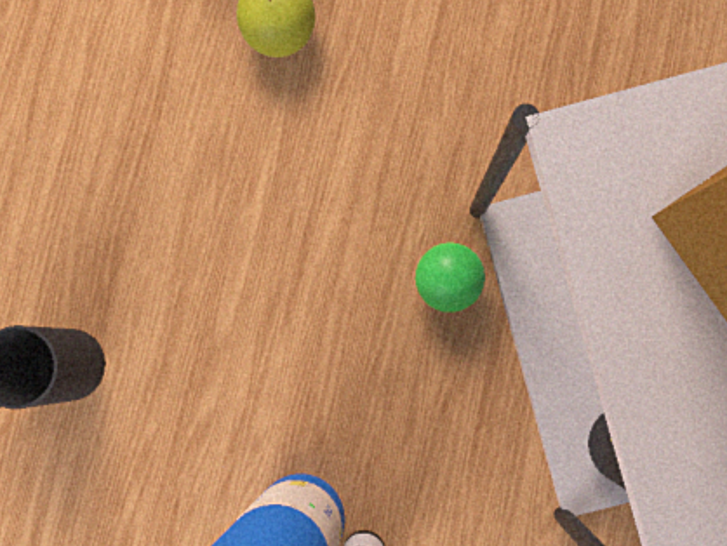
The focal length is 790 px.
How far back from the lens is the mug near x=30, y=367?
A. 0.119 metres
B. 0.785 metres
C. 0.418 metres
D. 0.223 metres
B
How far back from the lens is point x=453, y=273?
A. 0.721 metres
B. 1.079 metres
A
How far back from the lens is the ball near x=449, y=277?
A. 0.352 metres
B. 0.721 metres
B
How far back from the lens is point x=571, y=166?
A. 0.689 metres
B. 0.472 metres
C. 1.005 metres
B
How far back from the lens is point x=658, y=228?
A. 0.233 metres
B. 0.465 metres
B
How far back from the lens is point x=713, y=275?
A. 0.297 metres
B. 0.434 metres
B
Tell me how far into the scene point x=496, y=232 sits, measured from the camera.
A. 1.592 metres
B. 0.774 metres
B
Less than 0.54 metres from the camera: is that where point x=458, y=345 is?
A. No
B. Yes
A
